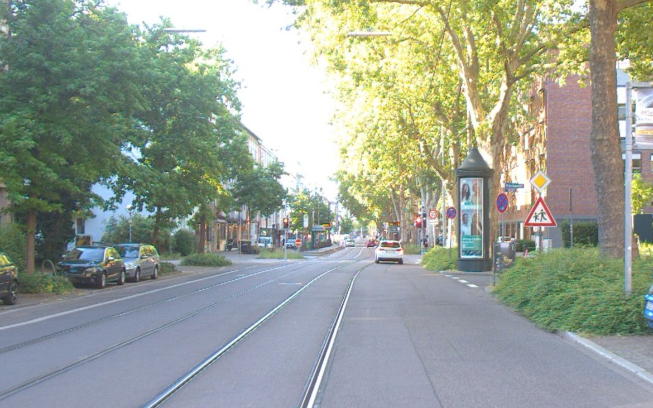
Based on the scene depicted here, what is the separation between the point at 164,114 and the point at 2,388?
3607cm

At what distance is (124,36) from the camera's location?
26764mm

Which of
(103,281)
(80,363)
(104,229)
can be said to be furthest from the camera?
(104,229)

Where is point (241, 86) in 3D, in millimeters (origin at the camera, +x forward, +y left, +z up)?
(58459, 5330, 7143)

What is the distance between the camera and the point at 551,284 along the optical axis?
55.5 feet

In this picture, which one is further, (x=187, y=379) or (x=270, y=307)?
(x=270, y=307)

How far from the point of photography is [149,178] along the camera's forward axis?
4247 centimetres

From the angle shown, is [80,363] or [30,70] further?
[30,70]

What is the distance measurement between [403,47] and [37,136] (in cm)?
2956

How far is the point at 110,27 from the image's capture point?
2866 cm

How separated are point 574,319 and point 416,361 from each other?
494 centimetres

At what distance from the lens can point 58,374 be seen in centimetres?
1044

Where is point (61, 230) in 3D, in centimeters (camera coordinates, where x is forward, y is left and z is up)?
(4745, 1347, -131)

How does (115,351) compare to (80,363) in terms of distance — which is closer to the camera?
(80,363)

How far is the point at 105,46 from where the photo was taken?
26758 millimetres

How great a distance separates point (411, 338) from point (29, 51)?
18846 millimetres

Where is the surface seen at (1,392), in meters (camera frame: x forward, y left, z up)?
(9.44, 3.29, -1.83)

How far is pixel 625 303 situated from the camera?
1433 centimetres

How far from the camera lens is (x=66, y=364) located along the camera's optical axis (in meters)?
11.3

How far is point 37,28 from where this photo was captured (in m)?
28.7

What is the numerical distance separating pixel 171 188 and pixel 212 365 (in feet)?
111

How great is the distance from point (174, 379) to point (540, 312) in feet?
28.1

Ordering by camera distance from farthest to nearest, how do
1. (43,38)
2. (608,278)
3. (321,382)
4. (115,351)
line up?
(43,38) > (608,278) > (115,351) > (321,382)
